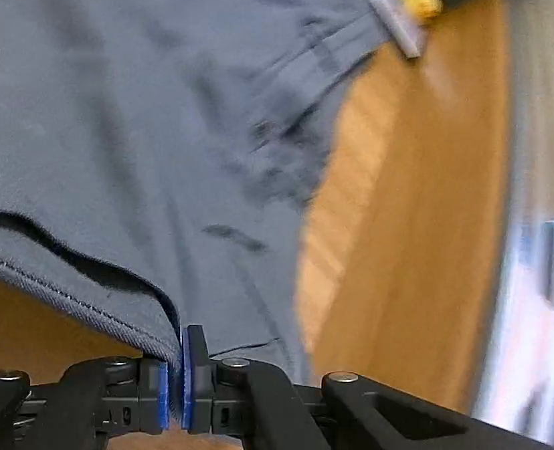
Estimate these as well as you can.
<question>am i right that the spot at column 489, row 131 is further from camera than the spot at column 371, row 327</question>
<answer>yes</answer>
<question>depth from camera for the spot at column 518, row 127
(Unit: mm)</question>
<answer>377</answer>
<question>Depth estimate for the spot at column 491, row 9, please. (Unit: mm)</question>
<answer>505</answer>
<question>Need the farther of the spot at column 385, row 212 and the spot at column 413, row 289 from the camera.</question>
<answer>spot at column 385, row 212</answer>
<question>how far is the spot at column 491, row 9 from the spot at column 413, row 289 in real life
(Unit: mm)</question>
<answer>376</answer>
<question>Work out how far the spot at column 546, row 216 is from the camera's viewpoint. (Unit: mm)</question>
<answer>317</answer>
